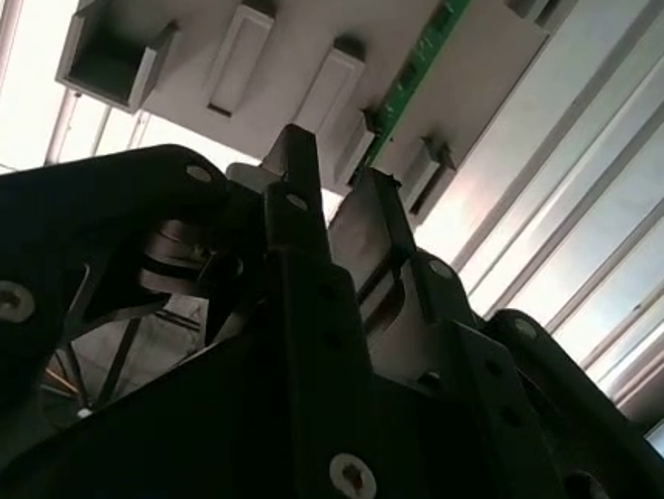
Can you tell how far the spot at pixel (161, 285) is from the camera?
approximately 109 mm

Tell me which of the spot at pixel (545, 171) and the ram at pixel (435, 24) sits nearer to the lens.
the ram at pixel (435, 24)

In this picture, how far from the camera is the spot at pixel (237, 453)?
approximately 72 mm

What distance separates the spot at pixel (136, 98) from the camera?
approximately 264 mm

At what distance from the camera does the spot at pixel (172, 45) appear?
approximately 289 mm

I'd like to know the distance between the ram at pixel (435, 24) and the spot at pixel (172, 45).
approximately 126 mm

